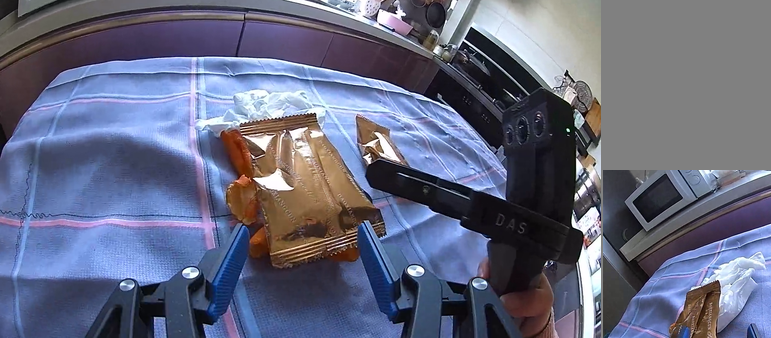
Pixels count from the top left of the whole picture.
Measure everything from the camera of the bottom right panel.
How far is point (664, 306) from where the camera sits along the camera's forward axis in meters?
0.28

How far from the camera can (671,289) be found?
33.1 centimetres

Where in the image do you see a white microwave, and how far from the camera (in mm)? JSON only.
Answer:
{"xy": [664, 193], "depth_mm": 817}

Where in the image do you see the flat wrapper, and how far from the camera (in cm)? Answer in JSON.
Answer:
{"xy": [700, 336], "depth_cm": 13.3}

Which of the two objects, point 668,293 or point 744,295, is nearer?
point 744,295

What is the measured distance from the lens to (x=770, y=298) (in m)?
0.16

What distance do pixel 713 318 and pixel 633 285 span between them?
74.9 centimetres

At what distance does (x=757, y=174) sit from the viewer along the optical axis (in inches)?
24.22

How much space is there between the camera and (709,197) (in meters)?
0.63

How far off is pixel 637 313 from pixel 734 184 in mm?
643

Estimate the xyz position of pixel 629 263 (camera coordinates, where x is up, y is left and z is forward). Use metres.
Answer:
(-0.038, 0.315, 0.848)

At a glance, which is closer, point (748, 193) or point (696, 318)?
point (696, 318)

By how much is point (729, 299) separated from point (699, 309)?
0.03m

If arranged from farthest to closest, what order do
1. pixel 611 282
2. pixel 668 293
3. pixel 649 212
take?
1. pixel 649 212
2. pixel 611 282
3. pixel 668 293

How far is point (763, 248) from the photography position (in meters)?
0.25

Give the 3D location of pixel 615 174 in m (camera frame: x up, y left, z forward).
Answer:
(0.605, 0.543, 1.005)

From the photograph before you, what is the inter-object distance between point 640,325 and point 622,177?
1143 millimetres

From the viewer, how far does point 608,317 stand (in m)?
1.10

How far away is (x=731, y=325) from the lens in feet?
0.55
